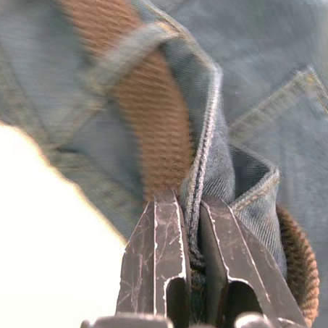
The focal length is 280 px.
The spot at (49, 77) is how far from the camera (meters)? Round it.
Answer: That's 0.12 meters.
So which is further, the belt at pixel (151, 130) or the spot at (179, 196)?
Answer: I'd go with the belt at pixel (151, 130).
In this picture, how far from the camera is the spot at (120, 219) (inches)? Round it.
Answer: The spot at (120, 219) sits about 5 inches away.
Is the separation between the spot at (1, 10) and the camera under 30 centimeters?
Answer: yes
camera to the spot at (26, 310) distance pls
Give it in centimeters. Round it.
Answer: The depth is 15 centimeters.
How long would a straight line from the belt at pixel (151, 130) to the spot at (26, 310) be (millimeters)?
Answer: Approximately 124 millimeters.
